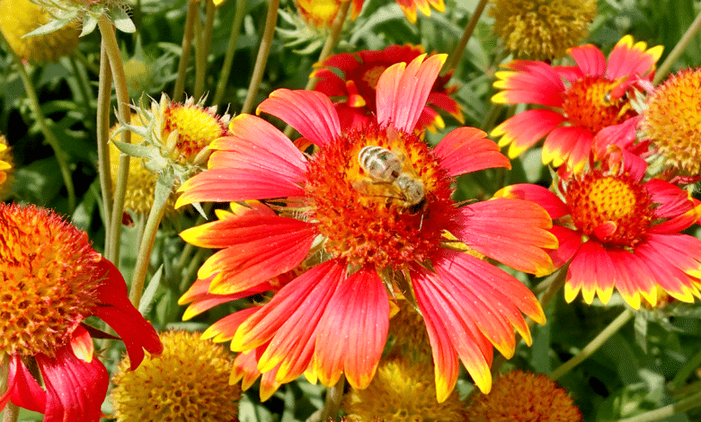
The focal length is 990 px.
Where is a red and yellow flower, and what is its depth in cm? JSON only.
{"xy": [365, 238], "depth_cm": 16.3}
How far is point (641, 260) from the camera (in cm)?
19.0
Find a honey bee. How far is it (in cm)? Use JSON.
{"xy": [391, 176], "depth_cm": 16.2}
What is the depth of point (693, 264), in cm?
18.7
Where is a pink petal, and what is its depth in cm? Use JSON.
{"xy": [353, 329], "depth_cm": 15.3}
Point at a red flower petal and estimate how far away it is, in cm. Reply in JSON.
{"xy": [448, 336], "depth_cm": 15.8}
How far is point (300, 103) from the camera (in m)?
0.186
